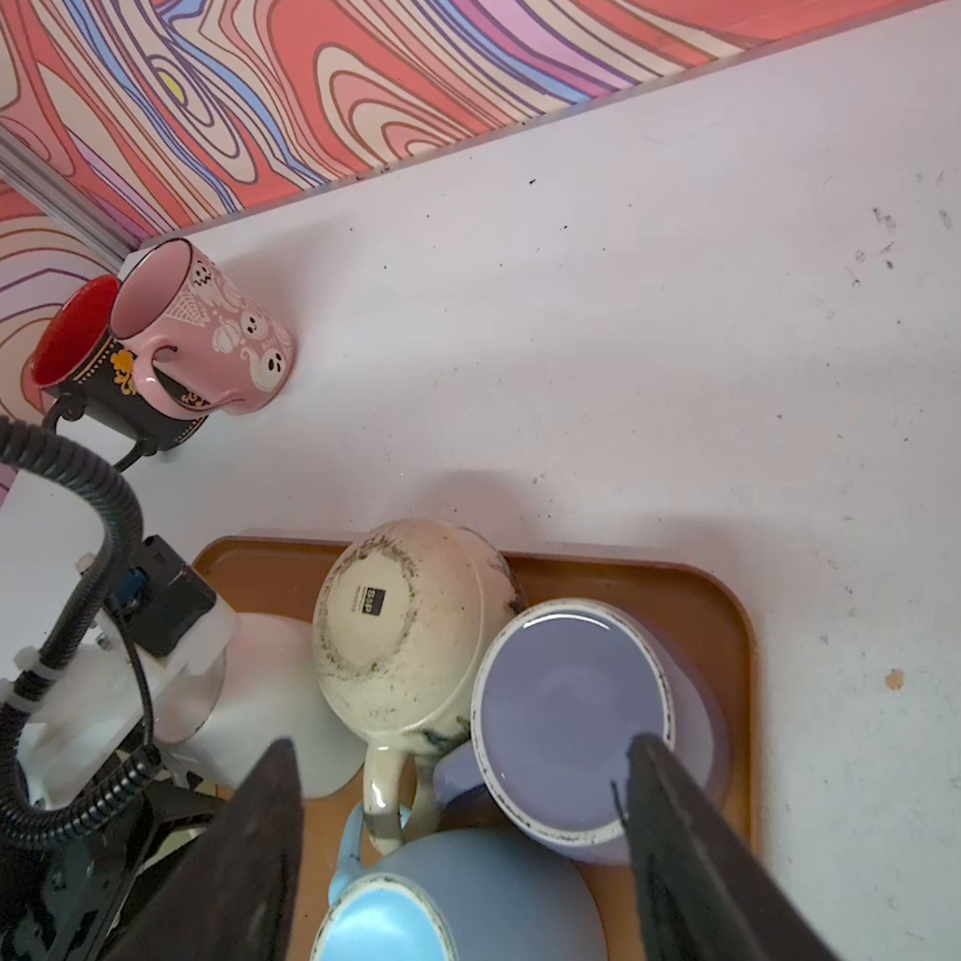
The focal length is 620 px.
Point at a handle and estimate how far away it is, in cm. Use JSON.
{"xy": [147, 382], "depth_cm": 43.3}
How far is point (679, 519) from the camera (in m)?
0.319
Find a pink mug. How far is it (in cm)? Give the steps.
Pixel: (196, 332)
Opposite edges: (143, 396), (240, 292)
Apparent size = √((240 − 143)² + (396 − 292)²) = 142 px
True size ≈ 10.2 cm
Depth = focal length × true size / apparent size = 620 × 10.2 / 142 = 44.5 cm
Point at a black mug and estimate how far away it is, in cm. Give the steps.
Pixel: (98, 363)
Opposite edges: (56, 315), (146, 455)
Apparent size = √((146 − 56)² + (455 − 315)²) = 166 px
True size ≈ 14.2 cm
Depth = focal length × true size / apparent size = 620 × 14.2 / 166 = 53.0 cm
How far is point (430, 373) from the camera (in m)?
0.453
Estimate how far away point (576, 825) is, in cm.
20.3
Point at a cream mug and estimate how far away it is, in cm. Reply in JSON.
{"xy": [417, 600], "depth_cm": 27.0}
